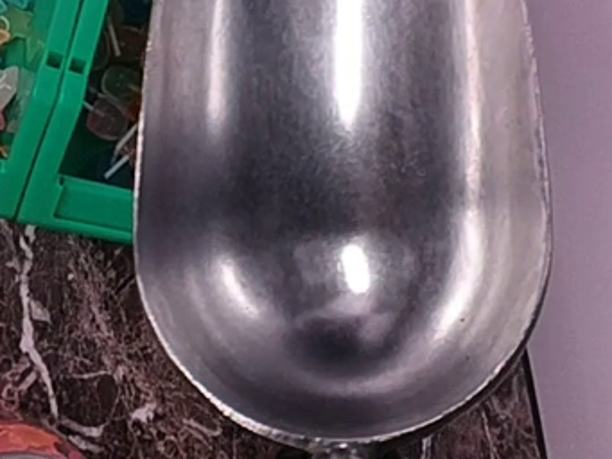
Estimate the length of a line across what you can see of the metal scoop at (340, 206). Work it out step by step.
Actual size: about 6.8 cm
Opposite edges: (137, 206), (548, 206)
Size in pixels = 548 - 137 = 411 px
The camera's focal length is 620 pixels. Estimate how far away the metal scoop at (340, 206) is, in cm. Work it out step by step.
Depth = focal length * actual size / size in pixels = 620 * 6.8 / 411 = 10.3 cm
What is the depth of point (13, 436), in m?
0.220
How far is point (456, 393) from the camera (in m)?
0.085
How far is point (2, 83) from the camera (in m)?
0.267
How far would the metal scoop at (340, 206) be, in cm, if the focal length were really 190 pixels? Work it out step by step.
Depth = focal length * actual size / size in pixels = 190 * 6.8 / 411 = 3.1 cm
